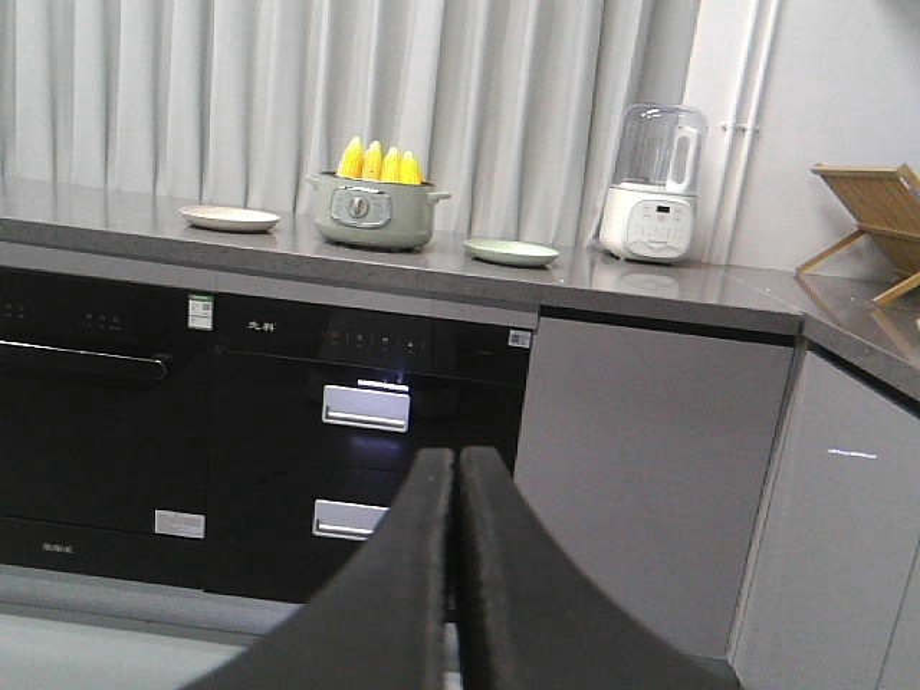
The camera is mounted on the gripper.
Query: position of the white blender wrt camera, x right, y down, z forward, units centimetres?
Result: (43.6, -26.5, 165.4)
